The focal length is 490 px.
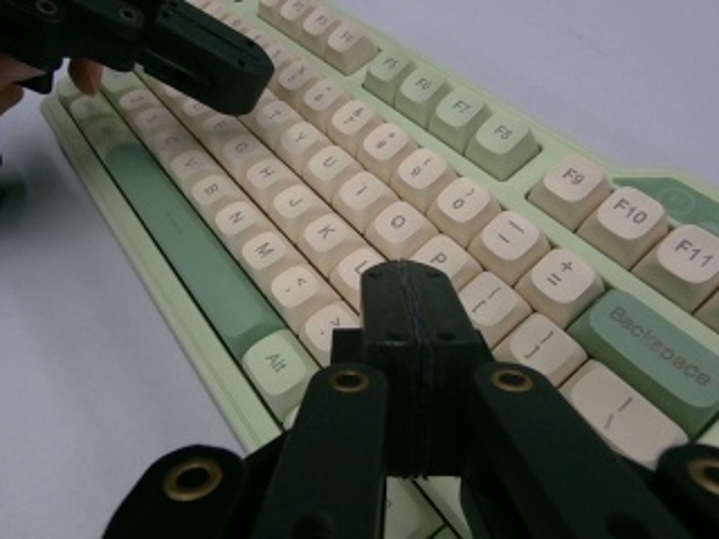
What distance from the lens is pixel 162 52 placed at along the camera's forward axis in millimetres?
158

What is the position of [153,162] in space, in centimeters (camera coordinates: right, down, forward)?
(-8.3, -4.3, 19.7)

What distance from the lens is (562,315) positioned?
0.432 feet

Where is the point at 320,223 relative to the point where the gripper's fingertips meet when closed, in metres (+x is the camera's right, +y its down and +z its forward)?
(-0.021, -0.022, 0.050)

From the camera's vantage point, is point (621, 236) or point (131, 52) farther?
point (131, 52)

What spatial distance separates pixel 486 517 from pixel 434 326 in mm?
30

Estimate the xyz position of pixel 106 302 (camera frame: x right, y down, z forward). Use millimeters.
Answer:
(-102, 13, 196)

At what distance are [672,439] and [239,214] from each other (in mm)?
141

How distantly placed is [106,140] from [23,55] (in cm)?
6.3

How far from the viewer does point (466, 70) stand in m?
0.24

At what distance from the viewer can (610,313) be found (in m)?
0.12

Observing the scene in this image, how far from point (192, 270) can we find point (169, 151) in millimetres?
60

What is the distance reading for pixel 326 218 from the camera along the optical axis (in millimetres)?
163

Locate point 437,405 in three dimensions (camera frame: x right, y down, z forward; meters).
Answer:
(0.012, 0.022, 0.078)

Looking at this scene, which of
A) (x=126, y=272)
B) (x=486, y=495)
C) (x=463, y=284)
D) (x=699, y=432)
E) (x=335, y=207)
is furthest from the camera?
(x=126, y=272)

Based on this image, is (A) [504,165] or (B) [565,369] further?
(A) [504,165]

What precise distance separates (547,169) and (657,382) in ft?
0.25

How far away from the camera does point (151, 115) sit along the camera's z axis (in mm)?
210

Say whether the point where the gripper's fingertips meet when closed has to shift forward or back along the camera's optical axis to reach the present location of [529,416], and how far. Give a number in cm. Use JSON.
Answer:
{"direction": "back", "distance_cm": 5.0}

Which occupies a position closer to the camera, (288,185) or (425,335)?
(425,335)

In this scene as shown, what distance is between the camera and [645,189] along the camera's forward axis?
14.8 cm

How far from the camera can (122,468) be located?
0.518 feet

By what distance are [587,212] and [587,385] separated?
0.173 feet

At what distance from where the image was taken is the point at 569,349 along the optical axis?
0.12 meters

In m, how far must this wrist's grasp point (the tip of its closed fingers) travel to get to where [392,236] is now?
0.04

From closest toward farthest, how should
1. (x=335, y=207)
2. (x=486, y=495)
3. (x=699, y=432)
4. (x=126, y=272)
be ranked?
1. (x=486, y=495)
2. (x=699, y=432)
3. (x=335, y=207)
4. (x=126, y=272)

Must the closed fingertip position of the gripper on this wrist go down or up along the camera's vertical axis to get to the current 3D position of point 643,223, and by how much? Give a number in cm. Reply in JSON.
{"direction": "up", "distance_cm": 1.9}
